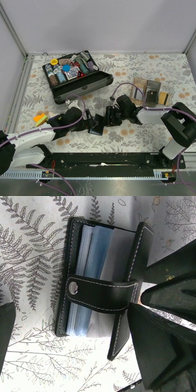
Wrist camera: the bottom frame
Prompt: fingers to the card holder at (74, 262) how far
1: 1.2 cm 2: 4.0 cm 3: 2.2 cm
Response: 2

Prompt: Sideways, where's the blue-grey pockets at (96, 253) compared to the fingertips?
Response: right by 1.9 cm

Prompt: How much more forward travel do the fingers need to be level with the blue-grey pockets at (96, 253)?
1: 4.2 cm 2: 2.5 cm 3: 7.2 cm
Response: 1

